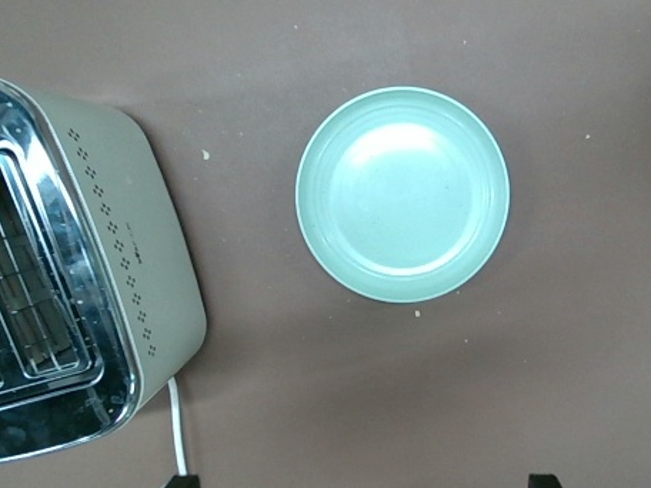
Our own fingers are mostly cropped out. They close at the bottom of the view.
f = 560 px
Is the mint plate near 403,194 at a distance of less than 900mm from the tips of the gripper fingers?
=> Yes
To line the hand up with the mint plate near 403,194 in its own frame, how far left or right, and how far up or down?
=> Right: 12mm and up: 109mm
